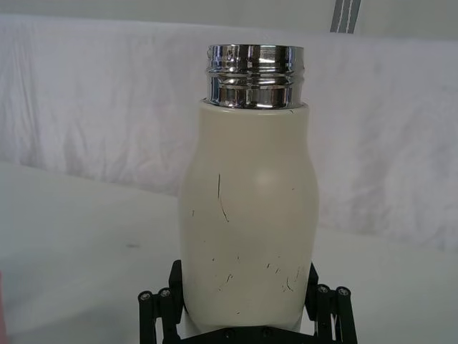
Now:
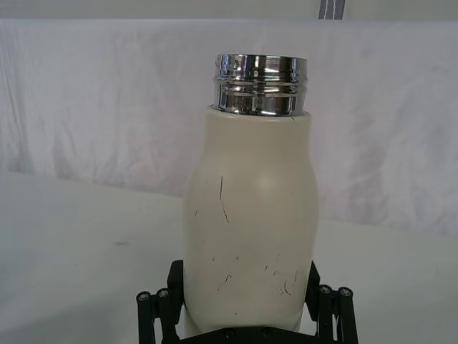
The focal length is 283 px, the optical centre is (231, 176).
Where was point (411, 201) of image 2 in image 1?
[411, 215]
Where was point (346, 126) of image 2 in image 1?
[351, 138]
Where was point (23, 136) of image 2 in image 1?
[35, 131]
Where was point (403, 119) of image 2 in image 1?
[409, 135]
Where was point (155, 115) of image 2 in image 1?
[165, 117]
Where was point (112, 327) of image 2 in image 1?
[121, 330]
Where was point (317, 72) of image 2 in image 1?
[326, 85]
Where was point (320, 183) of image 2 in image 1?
[324, 192]
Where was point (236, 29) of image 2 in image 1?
[248, 38]
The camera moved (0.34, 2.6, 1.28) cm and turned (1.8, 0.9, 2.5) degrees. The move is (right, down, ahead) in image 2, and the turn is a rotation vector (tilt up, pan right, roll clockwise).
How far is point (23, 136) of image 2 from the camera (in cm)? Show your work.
Match in image 1: (35, 131)
Lens distortion: small
Corrected for the turn = (35, 131) rotated by (-1.8, -0.9, -2.5) degrees = (28, 148)
Parallax in y = 148 - 136 = 12 px
Pixels from centre = 148 - 176 = -28 px
Depth = (focal length * move down - pixels from centre * move ahead) / parallax = (283 * 2.6 - (-28) * 1.28) / 12 = (735.8 - (-35.84)) / 12 = 771.64 / 12 = 64.3 cm
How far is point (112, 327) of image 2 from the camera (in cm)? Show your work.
Match in image 1: (121, 330)
Lens distortion: small
Corrected for the turn = (121, 330) rotated by (-1.8, -0.9, -2.5) degrees = (121, 348)
Parallax in y = 348 - 327 = 21 px
Pixels from centre = 348 - 176 = 172 px
Depth = (focal length * move down - pixels from centre * move ahead) / parallax = (283 * 2.6 - 172 * 1.28) / 21 = (735.8 - 220.16) / 21 = 515.64 / 21 = 24.6 cm
